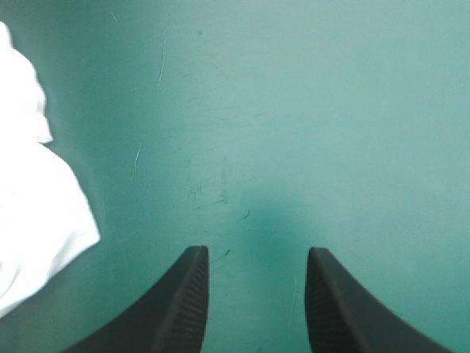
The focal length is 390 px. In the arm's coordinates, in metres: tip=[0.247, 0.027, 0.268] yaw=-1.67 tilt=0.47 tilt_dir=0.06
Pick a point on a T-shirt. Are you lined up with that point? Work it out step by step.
T-shirt: at (32, 223)
Where the gripper would land: (272, 237)
Gap right in the picture: about -0.181 m
Gap up in the picture: about 0.009 m
Picture right, in the arm's axes = (cos(yaw), sin(yaw)) = (cos(-1.67), sin(-1.67)) = (-0.099, -0.995)
Picture up, in the arm's axes = (-sin(yaw), cos(yaw)) = (0.995, -0.099)
Move = gap right * picture right + gap up * picture up = -0.181 * (-0.099, -0.995) + 0.009 * (0.995, -0.099) = (0.027, 0.179) m
New position = tip + move = (0.247, 0.027) + (0.027, 0.179) = (0.274, 0.206) m
Distance to move = sqrt(0.027^2 + 0.179^2) = 0.181 m
Lined up (within 0.02 m)? 0.181 >= 0.02, so no
